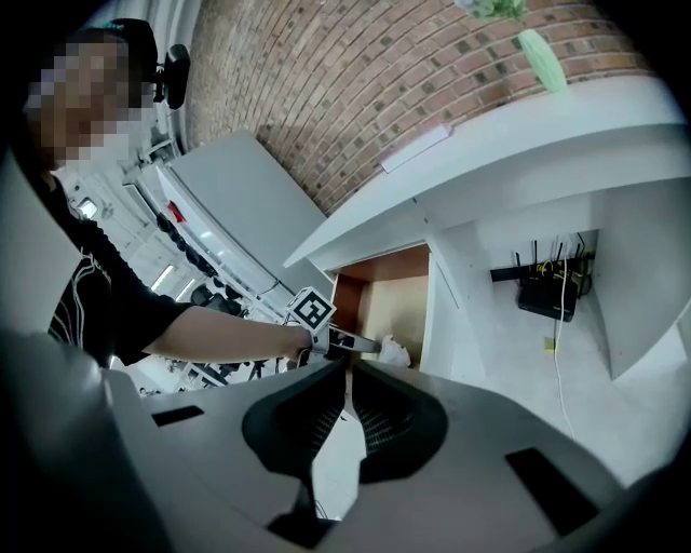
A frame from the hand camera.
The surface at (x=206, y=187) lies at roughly 24 inches from the camera.
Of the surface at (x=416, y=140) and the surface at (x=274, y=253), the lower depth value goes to the surface at (x=416, y=140).
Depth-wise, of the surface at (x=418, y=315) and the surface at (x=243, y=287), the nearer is the surface at (x=418, y=315).
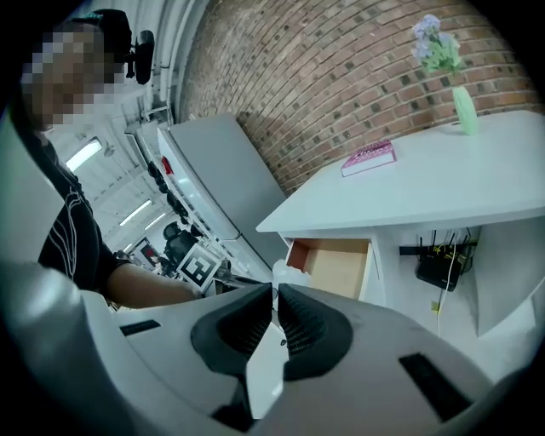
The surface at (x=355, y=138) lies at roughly 23 inches from the camera.
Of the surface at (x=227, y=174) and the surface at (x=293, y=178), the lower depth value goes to the surface at (x=227, y=174).
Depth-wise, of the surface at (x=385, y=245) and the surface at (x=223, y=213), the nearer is the surface at (x=385, y=245).
